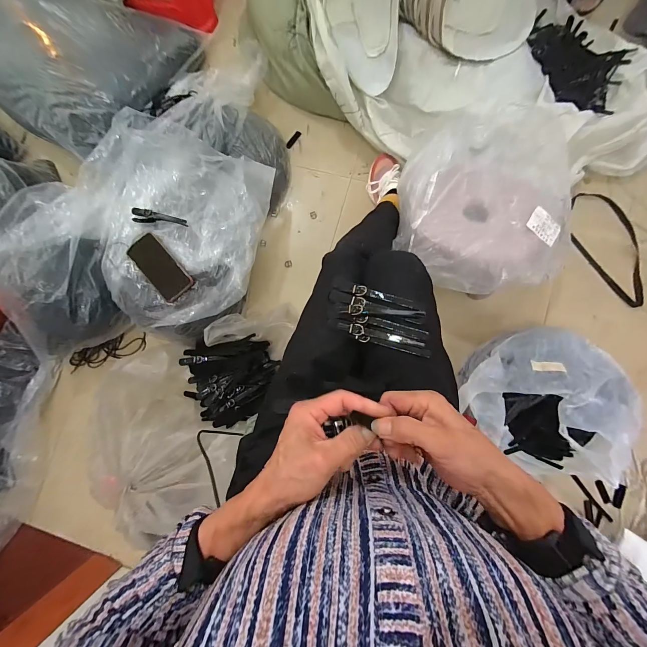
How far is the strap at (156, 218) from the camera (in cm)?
68.0
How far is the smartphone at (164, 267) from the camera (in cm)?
65.4
